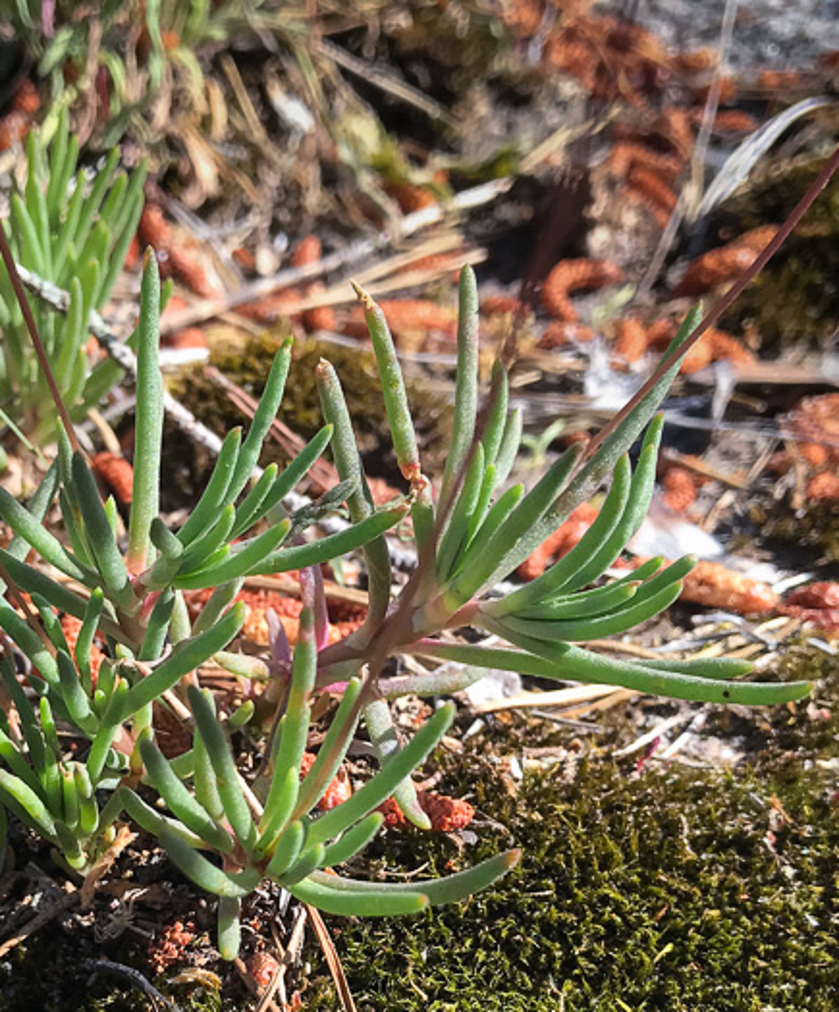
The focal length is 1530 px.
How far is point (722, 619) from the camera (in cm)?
19.6
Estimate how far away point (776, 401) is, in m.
0.239
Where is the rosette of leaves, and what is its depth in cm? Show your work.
Pixel: (504, 538)
Opposite edges: (326, 365), (743, 704)
Span in the image = √((743 - 326)² + (704 - 365)²) = 537 px
True span ≈ 5.1 cm
Distance from the camera = focal length × true span / span in the image = 1530 × 5.1 / 537 = 14.5 cm
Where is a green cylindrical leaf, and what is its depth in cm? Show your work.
Pixel: (145, 421)
Opposite edges: (141, 571), (149, 251)
Span in the image = √((149 - 141)² + (571 - 251)²) = 320 px
True span ≈ 3.1 cm
Distance from the camera = focal length × true span / span in the image = 1530 × 3.1 / 320 = 14.8 cm
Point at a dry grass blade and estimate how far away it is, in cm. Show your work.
Pixel: (548, 698)
Opposite edges: (475, 708), (618, 689)
Span in the image = √((618 - 475)² + (708 - 689)²) = 144 px
True span ≈ 1.7 cm
Distance from the camera = focal length × true span / span in the image = 1530 × 1.7 / 144 = 18.1 cm
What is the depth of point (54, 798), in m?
0.142
